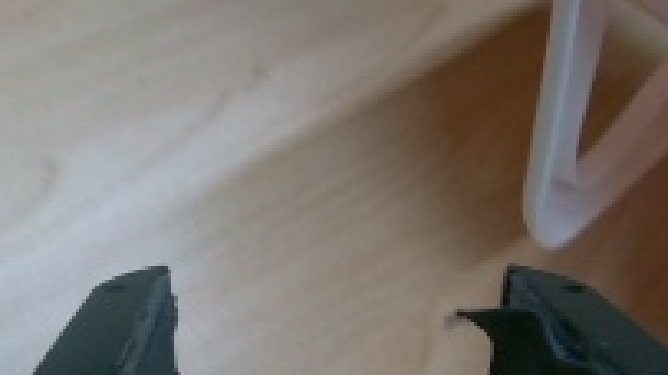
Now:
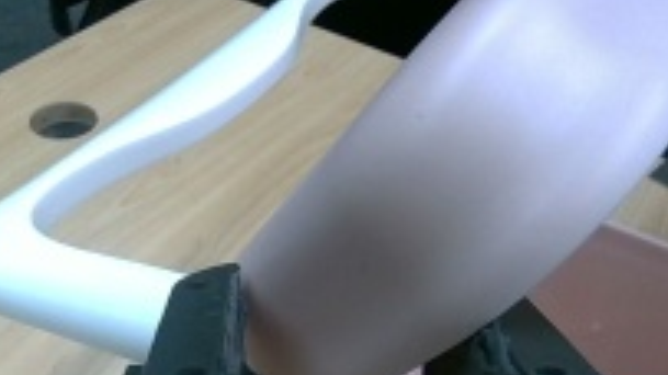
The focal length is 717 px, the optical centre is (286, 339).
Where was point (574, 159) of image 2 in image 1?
moved
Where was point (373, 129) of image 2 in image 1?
moved
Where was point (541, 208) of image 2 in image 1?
moved
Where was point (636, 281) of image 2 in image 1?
out of view
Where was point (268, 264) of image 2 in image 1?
moved
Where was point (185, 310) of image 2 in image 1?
on the gripper
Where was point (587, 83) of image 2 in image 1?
out of view
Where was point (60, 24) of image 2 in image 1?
out of view
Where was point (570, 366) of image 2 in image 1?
on the gripper
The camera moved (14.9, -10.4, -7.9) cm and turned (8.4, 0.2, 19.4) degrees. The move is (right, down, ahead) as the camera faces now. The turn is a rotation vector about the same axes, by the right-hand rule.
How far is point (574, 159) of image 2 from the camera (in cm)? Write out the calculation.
Same point in image 1: it moved, so can't triangulate
Depth by eye ≈ 8.1 cm
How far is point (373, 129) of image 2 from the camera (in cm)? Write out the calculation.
Same point in image 1: it moved, so can't triangulate
Depth by eye ≈ 8.6 cm
